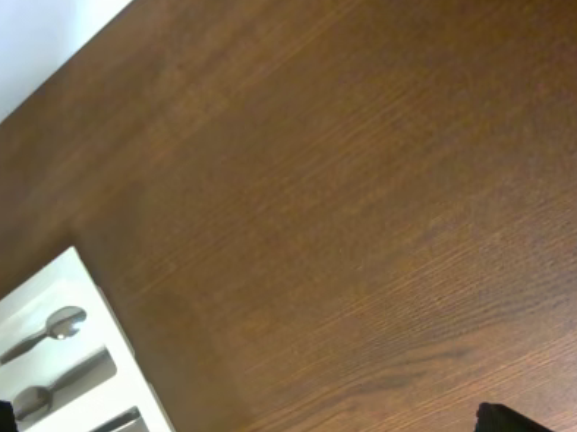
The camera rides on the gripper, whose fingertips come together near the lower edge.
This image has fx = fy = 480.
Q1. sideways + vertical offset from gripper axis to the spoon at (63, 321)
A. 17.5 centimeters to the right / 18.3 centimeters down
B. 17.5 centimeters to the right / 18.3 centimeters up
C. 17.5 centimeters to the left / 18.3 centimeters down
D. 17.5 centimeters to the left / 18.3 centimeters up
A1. C. 17.5 centimeters to the left / 18.3 centimeters down

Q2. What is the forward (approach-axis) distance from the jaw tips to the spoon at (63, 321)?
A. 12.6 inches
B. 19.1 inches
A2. A. 12.6 inches

